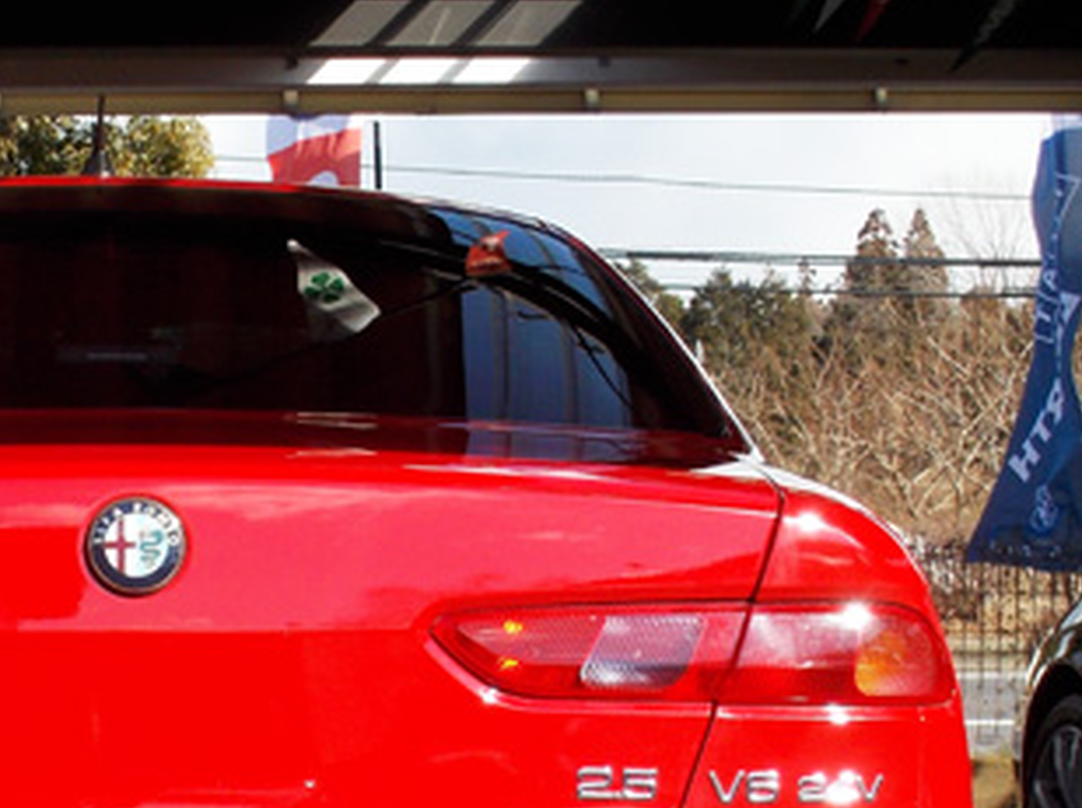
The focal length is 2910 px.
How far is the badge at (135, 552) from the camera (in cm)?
242.0
